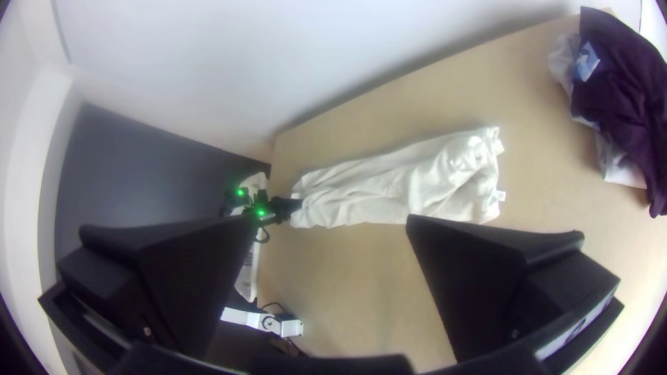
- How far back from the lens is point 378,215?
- The camera is separated from point 378,215 by 48.1 centimeters.
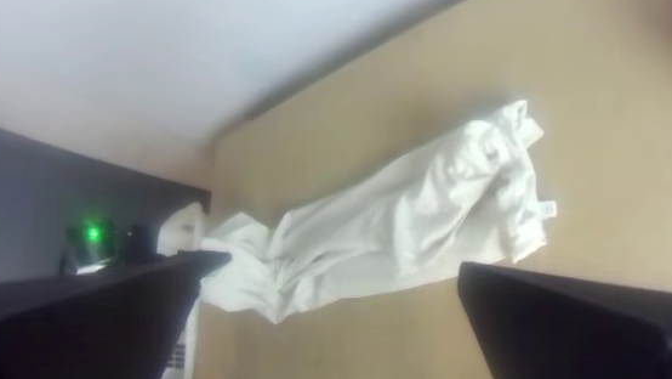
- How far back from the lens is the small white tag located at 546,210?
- The camera is separated from the small white tag located at 546,210 by 36.6 centimeters.
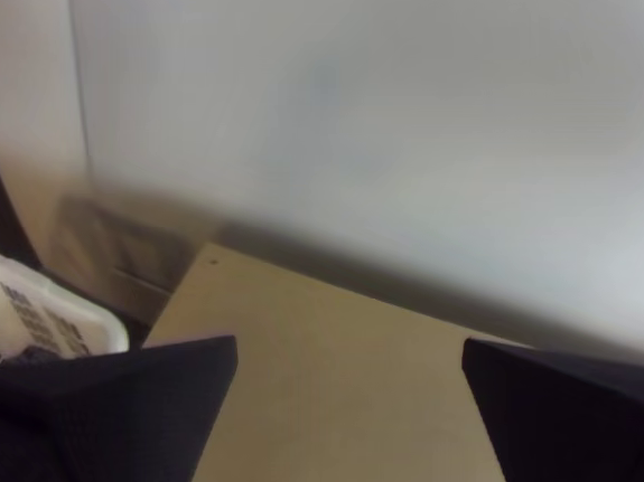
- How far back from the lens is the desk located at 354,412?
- The camera is separated from the desk located at 354,412 by 37.1 centimeters.
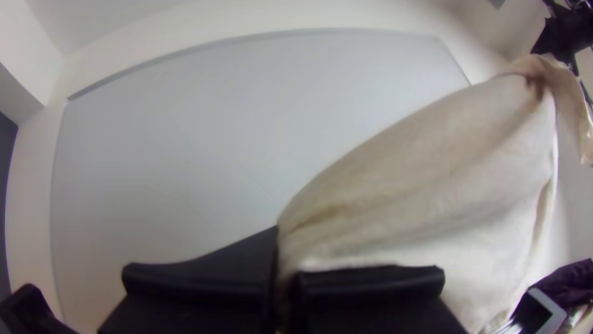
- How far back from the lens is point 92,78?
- The camera is separated from point 92,78 by 68.2 centimeters.
